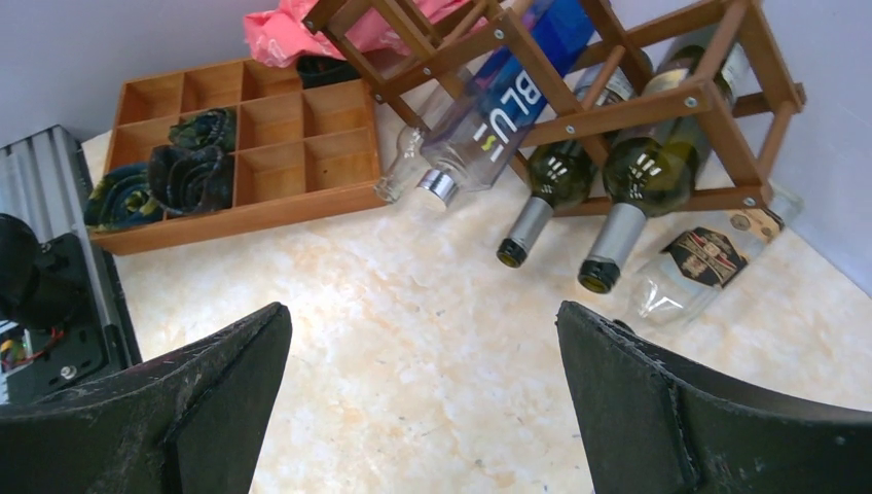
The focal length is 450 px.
On which side of the wine bottle located at [561, 167], left or right as the camera sees it, should a brace go so it doesn't tip when the gripper pulls it sideways? -> Left
Want the black cap located at [597, 273] farther from the image centre? Push it from which side, right or left? -> Left
If the picture loses rows of pixels from its bottom, does the wine bottle located at [561, 167] outlast the black cap located at [597, 273]? -> Yes
